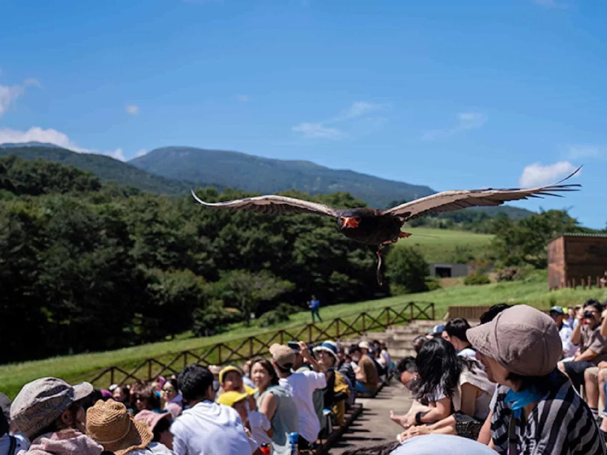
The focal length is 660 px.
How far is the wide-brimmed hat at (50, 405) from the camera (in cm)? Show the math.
Endpoints: (18, 432), (83, 382)
Actual size: about 36.6 cm
Apparent size = sqrt((83 - 18)^2 + (432 - 382)^2) = 82 px
Depth = focal length * actual size / apparent size = 660 * 36.6 / 82 = 294.6 cm
